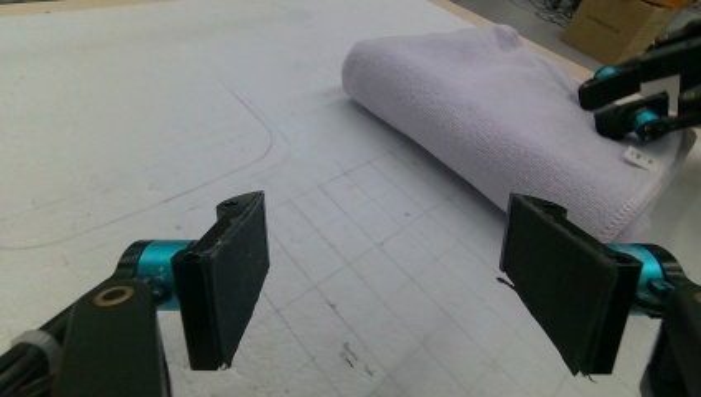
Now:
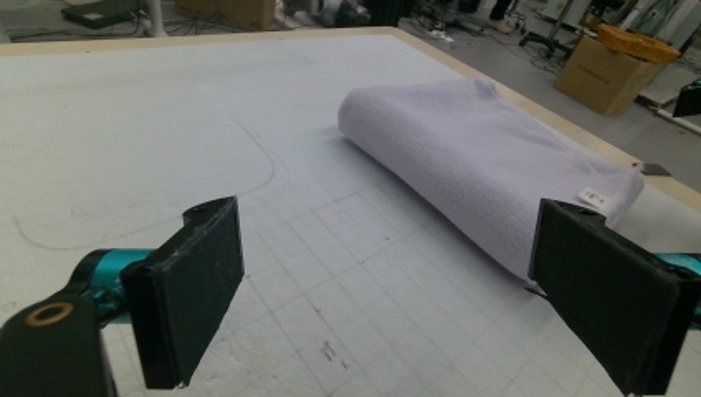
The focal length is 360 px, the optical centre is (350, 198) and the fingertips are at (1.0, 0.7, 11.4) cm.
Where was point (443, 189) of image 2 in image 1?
[470, 154]
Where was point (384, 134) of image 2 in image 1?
[397, 92]
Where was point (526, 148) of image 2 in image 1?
[559, 101]
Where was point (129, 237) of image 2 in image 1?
[103, 229]
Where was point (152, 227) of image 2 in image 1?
[131, 216]
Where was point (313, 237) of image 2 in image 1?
[322, 217]
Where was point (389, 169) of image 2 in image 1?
[404, 134]
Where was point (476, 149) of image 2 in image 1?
[505, 105]
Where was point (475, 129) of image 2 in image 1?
[500, 83]
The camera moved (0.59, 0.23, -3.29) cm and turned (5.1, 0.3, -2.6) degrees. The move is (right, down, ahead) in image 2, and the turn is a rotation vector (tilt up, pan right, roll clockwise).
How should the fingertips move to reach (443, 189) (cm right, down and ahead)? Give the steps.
Match in image 1: (470, 154)
Lens distortion: small
Without the rotation = (470, 154) rotated by (-5.1, -0.3, 2.6) degrees = (468, 192)
Disparity in x = 468 - 443 = 25 px
Pixels from centre = 468 - 350 = 118 px
Depth = (focal length × move right - pixels from centre × move ahead) / disparity = (360 × 0.59 - 118 × (-3.29)) / 25 = (212.4 - (-388.22)) / 25 = 600.62 / 25 = 24.0 cm
Right of the camera = (x - centre x) × depth / focal length = (443 - 350) × 24.0 / 360 = 6.2 cm
Down from the camera = (y - centre y) × depth / focal length = (189 - 198) × 24.0 / 360 = -0.6 cm
From the fingertips = (right, down, depth) - fingertips = (6.2, -0.6, 24.0) - (1.0, 0.7, 11.4) = (5.2, -1.3, 12.6) cm
If I closed now, would that point be between the fingertips? no
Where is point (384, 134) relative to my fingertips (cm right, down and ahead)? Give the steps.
Match in image 1: (397, 92)
Lens distortion: small
Without the rotation = (397, 92) rotated by (-5.1, -0.3, 2.6) degrees = (398, 128)
Disparity in x = 398 - 384 = 14 px
Pixels from centre = 398 - 350 = 48 px
Depth = (focal length × move right - pixels from centre × move ahead) / disparity = (360 × 0.59 - 48 × (-3.29)) / 14 = (212.4 - (-157.92)) / 14 = 370.32 / 14 = 26.5 cm
Right of the camera = (x - centre x) × depth / focal length = (384 - 350) × 26.5 / 360 = 2.5 cm
Down from the camera = (y - centre y) × depth / focal length = (134 - 198) × 26.5 / 360 = -4.7 cm
From the fingertips = (right, down, depth) - fingertips = (2.5, -4.7, 26.5) - (1.0, 0.7, 11.4) = (1.5, -5.4, 15.1) cm
If I closed now, would that point be between the fingertips? no
